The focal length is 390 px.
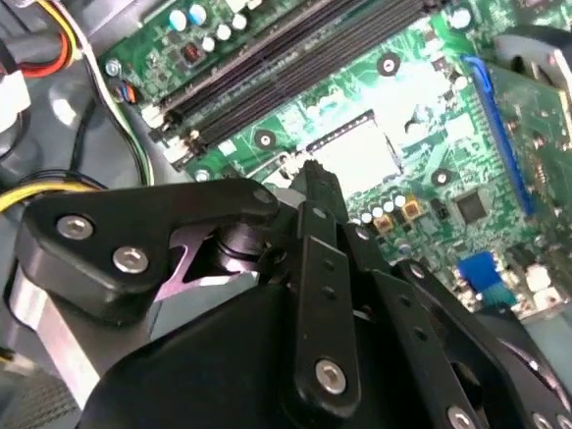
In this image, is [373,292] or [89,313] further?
[373,292]

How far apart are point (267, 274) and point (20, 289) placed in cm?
5.8

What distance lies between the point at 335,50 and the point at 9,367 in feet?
0.737

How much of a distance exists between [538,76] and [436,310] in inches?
4.20

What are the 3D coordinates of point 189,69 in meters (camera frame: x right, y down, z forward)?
(-0.048, -0.073, 0.193)

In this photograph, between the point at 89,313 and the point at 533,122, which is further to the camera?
the point at 533,122

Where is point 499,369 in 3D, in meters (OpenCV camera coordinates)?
(0.052, 0.038, 0.094)

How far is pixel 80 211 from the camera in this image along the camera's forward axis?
0.076m

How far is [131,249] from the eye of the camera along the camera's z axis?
0.074m

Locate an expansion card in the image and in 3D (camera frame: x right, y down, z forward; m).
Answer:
(552,126), at (0.104, -0.034, 0.149)

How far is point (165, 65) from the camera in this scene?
19.4 centimetres

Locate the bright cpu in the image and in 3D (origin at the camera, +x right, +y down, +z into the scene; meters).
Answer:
(361, 155), at (0.042, -0.033, 0.216)

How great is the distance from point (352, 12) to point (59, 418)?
0.210 metres

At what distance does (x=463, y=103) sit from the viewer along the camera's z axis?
20.6 centimetres

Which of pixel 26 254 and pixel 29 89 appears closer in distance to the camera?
pixel 26 254

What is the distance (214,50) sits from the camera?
7.23 inches

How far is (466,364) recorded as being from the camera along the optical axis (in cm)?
10.2

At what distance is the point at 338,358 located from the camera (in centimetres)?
6.8

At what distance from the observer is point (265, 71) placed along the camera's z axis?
19.3cm
